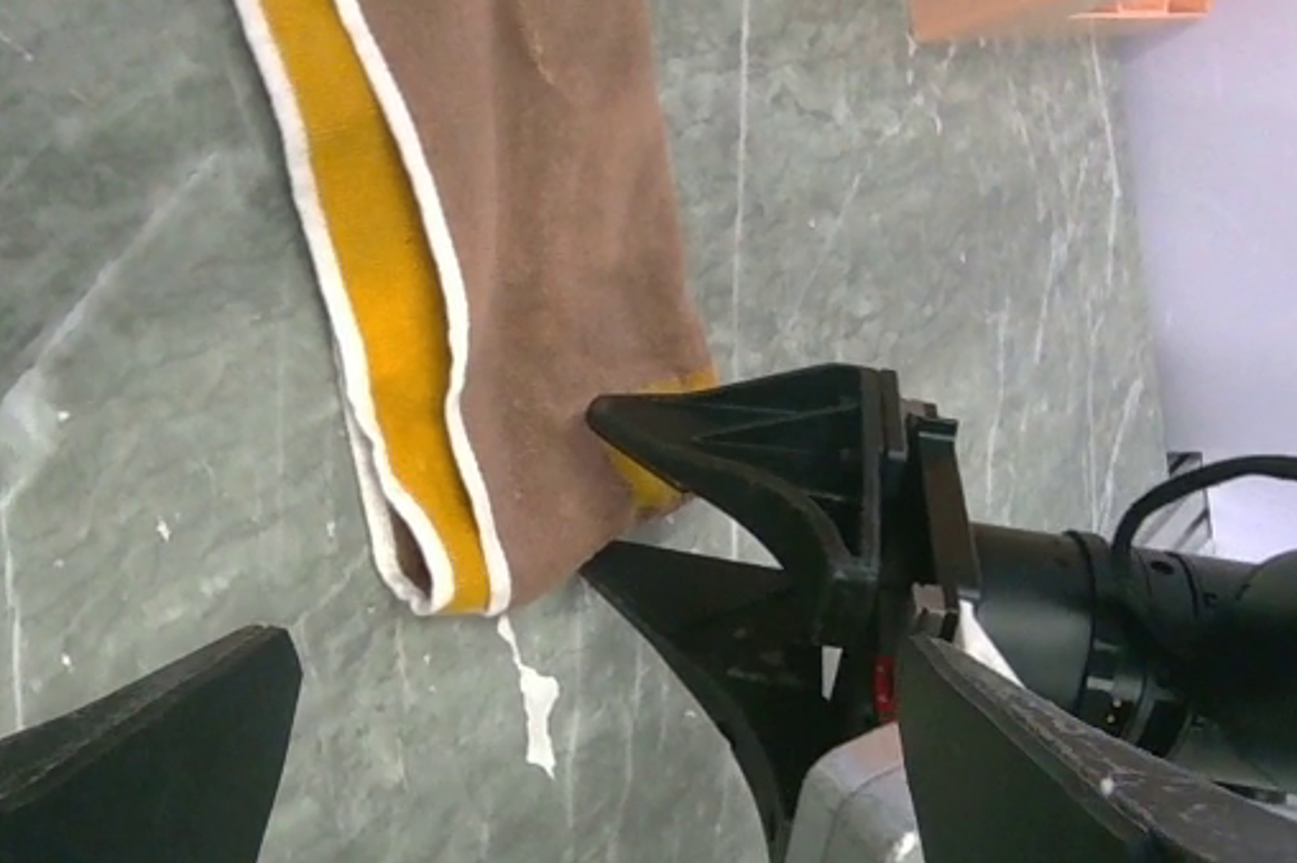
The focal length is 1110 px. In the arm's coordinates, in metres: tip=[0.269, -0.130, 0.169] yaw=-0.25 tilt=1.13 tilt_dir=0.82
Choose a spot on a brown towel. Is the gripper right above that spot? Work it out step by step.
Brown towel: pixel (437, 14)
Going straight down, the gripper lands at: (116, 602)
Offset right in the image ≈ 0.071 m
Offset up in the image ≈ 0.163 m
Image right, in the arm's axes = (cos(yaw), sin(yaw)) = (cos(-0.25), sin(-0.25)) = (0.969, -0.247)
Image up, in the arm's axes = (-sin(yaw), cos(yaw)) = (0.247, 0.969)
Move = offset right * image right + offset up * image up = 0.071 * (0.969, -0.247) + 0.163 * (0.247, 0.969) = (0.109, 0.140) m
Goal = tip + move = (0.269, -0.130) + (0.109, 0.140) = (0.378, 0.010) m
Length of the move = sqrt(0.109^2 + 0.140^2) = 0.177 m
Lined up (within 0.02 m)? 0.177 >= 0.02, so no
